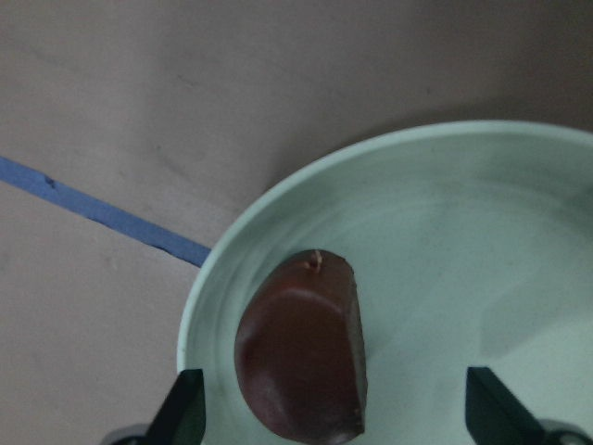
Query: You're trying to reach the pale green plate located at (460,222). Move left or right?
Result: right
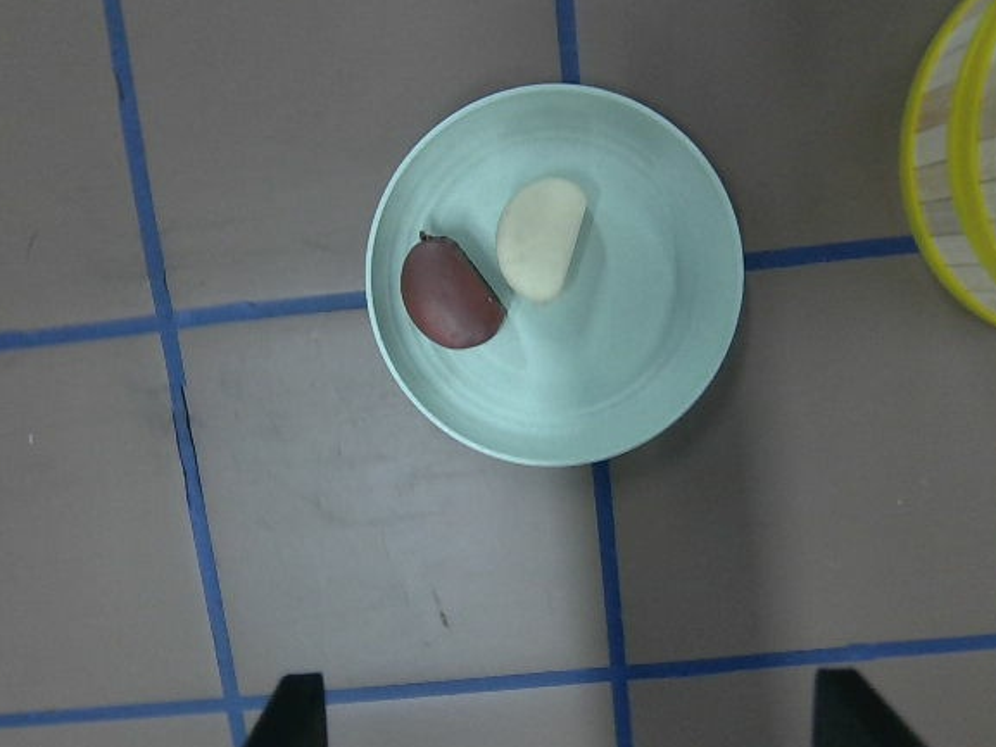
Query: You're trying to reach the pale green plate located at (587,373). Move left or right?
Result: right
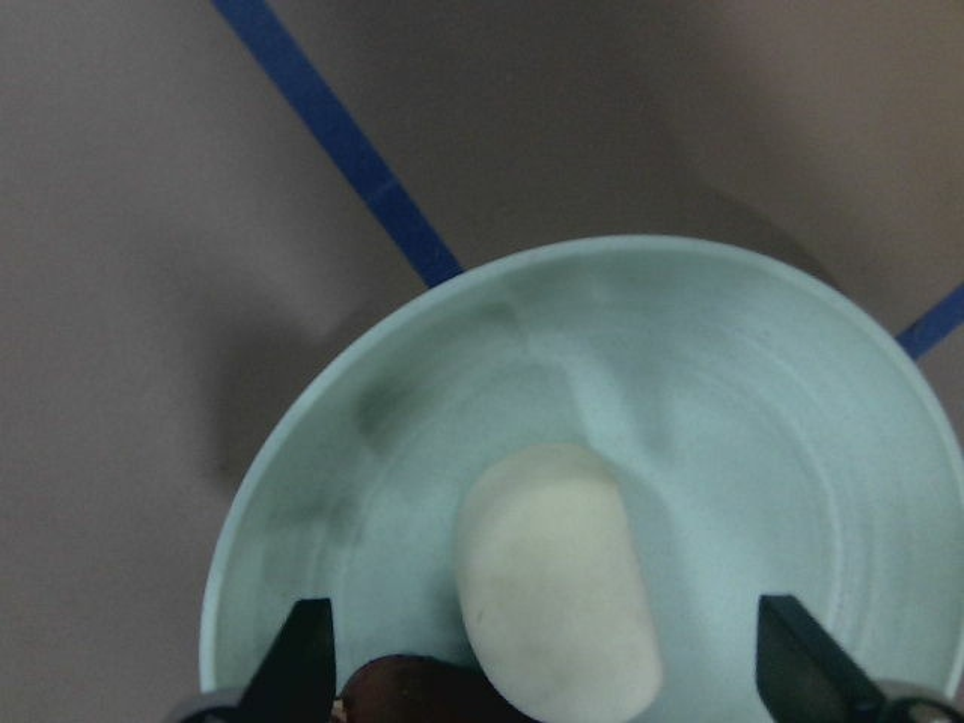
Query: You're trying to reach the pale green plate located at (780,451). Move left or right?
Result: right
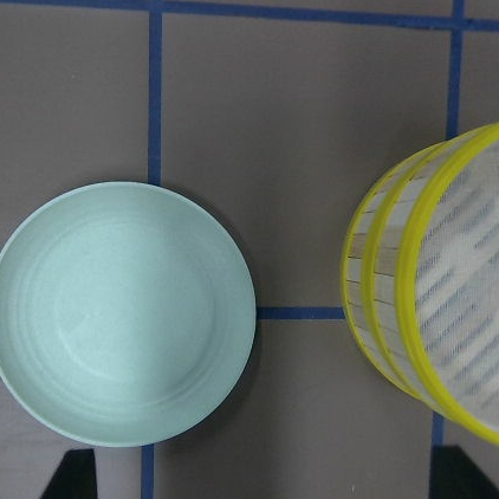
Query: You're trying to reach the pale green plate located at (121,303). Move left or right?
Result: left
